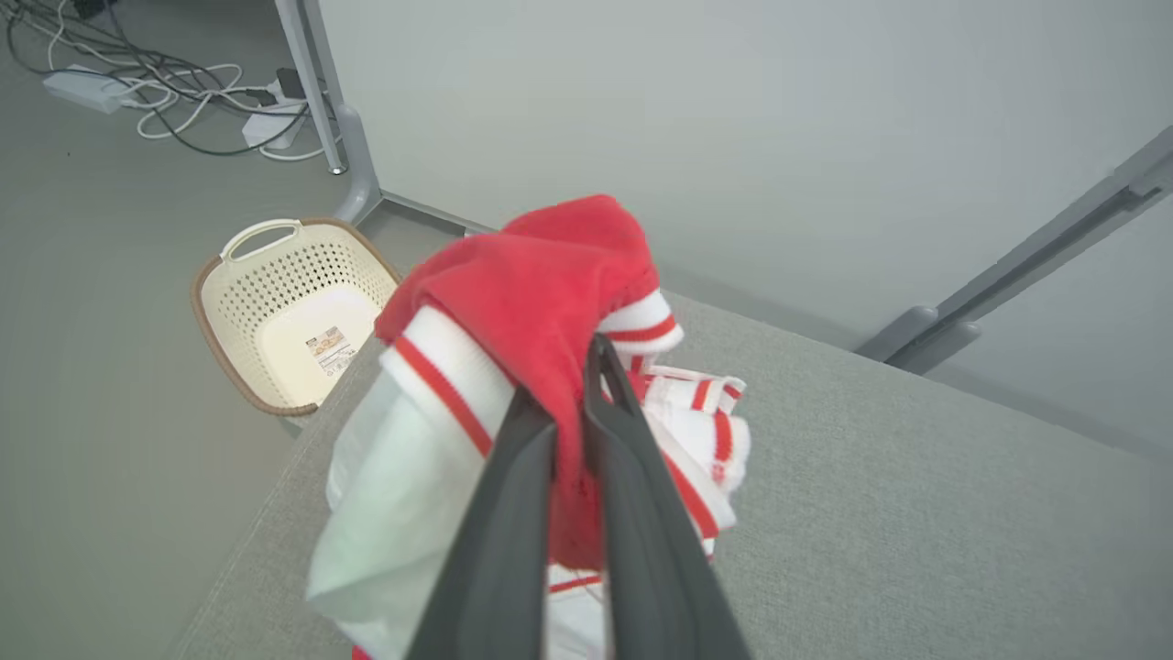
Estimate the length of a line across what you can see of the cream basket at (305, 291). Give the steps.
True span ≈ 27.2 cm
Opposite edges: (225, 372), (362, 236)
Apparent span = √((362 - 225)² + (372 - 236)²) = 193 px
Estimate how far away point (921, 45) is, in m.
0.427
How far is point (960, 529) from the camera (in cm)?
33.5
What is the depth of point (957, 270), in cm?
59.9
